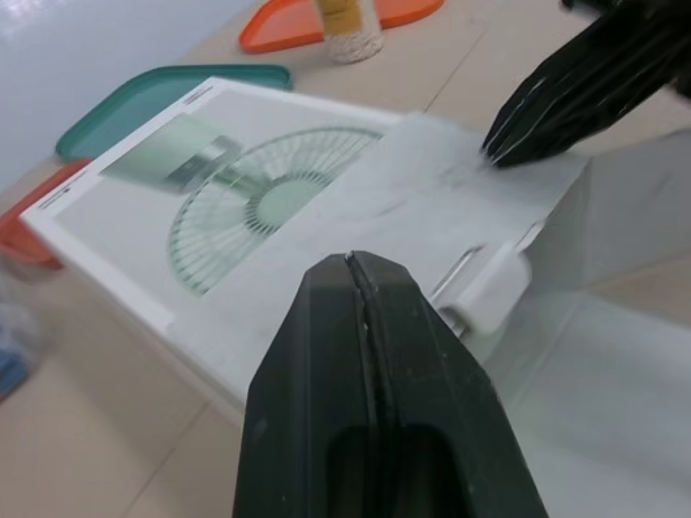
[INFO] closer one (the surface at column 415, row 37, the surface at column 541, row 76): The surface at column 541, row 76
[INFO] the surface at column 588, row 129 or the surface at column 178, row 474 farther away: The surface at column 178, row 474
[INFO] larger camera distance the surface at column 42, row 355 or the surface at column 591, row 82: The surface at column 42, row 355
